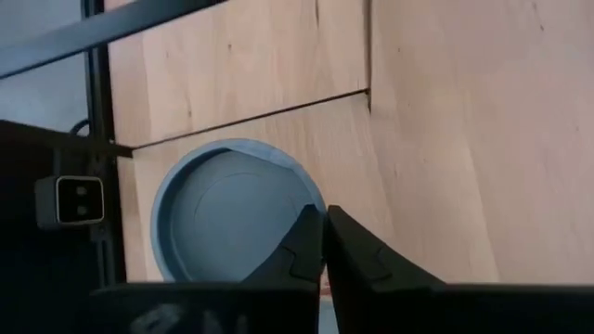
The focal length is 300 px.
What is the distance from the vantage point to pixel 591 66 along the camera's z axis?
21.5 centimetres

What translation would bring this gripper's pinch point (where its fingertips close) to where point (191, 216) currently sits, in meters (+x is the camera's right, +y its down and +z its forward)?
(-0.052, 0.001, 0.010)

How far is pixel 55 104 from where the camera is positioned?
0.34 metres

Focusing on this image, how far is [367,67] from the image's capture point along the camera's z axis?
0.26m

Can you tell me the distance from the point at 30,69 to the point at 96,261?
0.880ft

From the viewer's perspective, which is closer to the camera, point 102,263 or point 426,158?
point 426,158

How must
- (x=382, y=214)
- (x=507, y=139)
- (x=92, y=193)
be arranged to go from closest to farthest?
(x=382, y=214) < (x=507, y=139) < (x=92, y=193)

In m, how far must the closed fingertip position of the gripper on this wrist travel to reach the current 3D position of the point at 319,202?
0.01

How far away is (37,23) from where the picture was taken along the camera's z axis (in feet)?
1.15

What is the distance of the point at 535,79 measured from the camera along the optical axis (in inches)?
8.80

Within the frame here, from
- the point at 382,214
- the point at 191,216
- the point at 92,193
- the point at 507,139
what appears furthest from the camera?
the point at 92,193

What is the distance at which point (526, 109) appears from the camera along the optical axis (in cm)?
22.3

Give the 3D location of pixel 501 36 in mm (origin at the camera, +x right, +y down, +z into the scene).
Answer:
(160, -101, 232)

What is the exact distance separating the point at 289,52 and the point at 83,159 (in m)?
0.23

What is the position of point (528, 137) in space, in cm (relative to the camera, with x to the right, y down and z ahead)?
(17.4, -2.1, 22.2)

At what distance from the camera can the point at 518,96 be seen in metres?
0.23

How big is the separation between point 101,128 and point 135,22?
268 millimetres

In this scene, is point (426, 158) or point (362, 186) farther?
point (426, 158)

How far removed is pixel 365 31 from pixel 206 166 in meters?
0.21

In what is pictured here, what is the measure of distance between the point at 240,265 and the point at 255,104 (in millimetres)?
190

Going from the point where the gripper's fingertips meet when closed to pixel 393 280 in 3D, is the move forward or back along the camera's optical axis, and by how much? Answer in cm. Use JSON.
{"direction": "back", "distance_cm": 5.3}

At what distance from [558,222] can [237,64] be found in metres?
0.29

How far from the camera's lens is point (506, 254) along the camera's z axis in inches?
8.62

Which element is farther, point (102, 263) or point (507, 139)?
point (102, 263)

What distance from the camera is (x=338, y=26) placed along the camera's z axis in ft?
0.87

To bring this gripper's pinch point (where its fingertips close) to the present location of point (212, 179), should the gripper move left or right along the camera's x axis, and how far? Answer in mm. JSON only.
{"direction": "left", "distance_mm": 43}

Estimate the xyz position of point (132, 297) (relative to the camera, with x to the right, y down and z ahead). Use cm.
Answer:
(-1.8, 1.5, 3.3)
